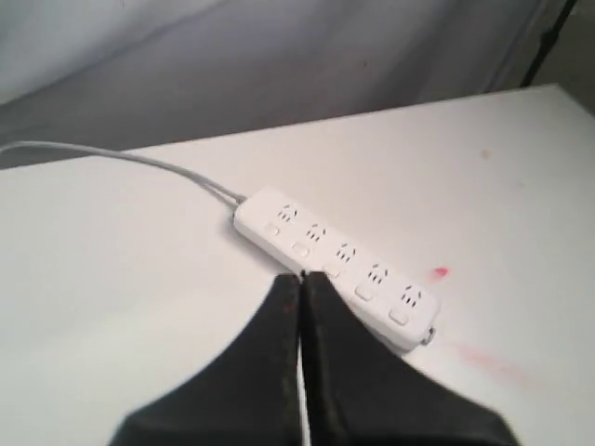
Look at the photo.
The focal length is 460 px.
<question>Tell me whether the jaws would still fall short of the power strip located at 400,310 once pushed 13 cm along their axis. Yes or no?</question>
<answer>Yes</answer>
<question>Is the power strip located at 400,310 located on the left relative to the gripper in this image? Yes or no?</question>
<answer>No</answer>
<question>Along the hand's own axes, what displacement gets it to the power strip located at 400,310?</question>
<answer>10.9 cm to the right, 20.5 cm down, 31.3 cm forward</answer>
